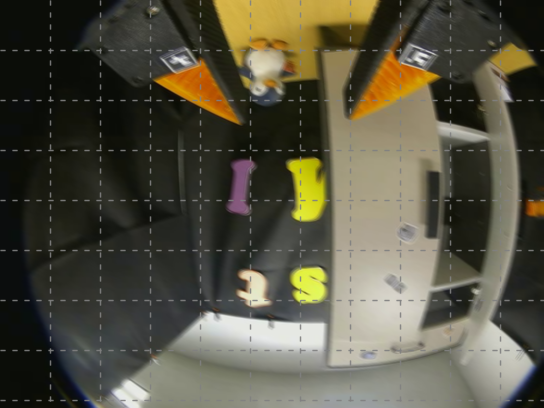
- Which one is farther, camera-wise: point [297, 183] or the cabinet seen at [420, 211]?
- Point [297, 183].
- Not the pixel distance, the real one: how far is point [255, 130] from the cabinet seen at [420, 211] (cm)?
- 83.9 centimetres.
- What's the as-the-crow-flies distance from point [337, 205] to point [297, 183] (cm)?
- 55.8 centimetres.
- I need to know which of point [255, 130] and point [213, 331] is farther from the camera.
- Point [213, 331].
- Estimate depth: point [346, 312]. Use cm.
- 44.6 centimetres.
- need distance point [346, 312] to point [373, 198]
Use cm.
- 31.6 centimetres.
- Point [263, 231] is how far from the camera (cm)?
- 103.7 centimetres.
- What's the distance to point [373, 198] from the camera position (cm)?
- 39.6 centimetres.
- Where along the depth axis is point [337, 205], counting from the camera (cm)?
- 41.9 centimetres.
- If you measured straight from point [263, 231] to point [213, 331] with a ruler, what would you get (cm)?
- 94.2 centimetres.
